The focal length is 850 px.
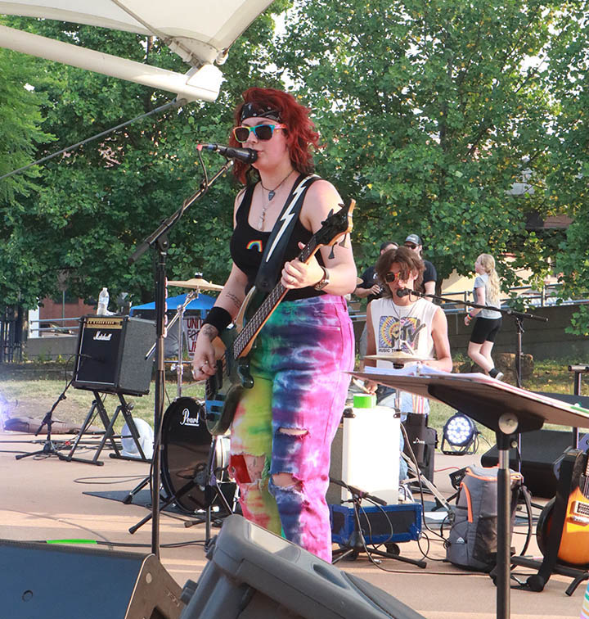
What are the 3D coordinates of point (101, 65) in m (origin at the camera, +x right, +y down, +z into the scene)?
(-1.16, -1.46, 5.07)

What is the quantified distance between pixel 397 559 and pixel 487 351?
800 centimetres

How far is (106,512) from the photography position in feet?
19.3

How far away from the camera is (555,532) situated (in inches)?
163

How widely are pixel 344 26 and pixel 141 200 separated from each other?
6.60 m

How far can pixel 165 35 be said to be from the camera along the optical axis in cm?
529

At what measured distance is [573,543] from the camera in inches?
163

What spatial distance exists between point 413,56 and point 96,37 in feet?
25.5

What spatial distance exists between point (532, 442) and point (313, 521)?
4.36 m

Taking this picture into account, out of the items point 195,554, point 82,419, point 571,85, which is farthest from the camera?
point 571,85

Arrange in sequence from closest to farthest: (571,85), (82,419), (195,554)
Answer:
(195,554)
(82,419)
(571,85)

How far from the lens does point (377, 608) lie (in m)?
1.25

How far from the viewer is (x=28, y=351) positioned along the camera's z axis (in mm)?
30344

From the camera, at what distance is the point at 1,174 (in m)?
14.4

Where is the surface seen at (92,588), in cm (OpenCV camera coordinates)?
(-45, 63, 190)

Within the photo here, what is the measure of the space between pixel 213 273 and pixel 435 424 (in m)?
9.63

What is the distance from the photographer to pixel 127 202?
2125cm

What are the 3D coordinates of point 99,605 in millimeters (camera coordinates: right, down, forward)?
(-428, 648, 1855)

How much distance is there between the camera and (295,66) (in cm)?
2234

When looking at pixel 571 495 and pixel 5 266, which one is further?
pixel 5 266

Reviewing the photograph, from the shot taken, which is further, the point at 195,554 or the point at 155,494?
the point at 195,554

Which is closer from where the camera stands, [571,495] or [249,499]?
[249,499]

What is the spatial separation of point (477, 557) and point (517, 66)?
1829 cm
